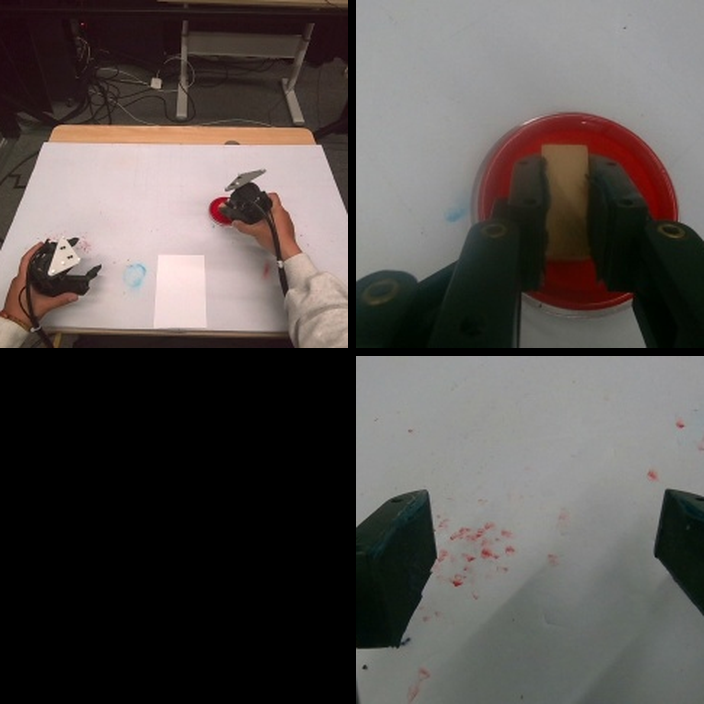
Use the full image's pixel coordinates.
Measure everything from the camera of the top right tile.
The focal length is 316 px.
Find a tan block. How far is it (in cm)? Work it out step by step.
Pixel: (565, 190)
Edges: (564, 145), (566, 261)
Size in the image = sqrt((566 - 564)**2 + (261 - 145)**2) = 116 px
Real size ~ 3.7 cm
Distance = focal length * real size / size in the image = 316 * 3.7 / 116 = 10.1 cm
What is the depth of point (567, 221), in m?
0.096
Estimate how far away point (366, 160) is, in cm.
13.2
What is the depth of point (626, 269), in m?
0.079
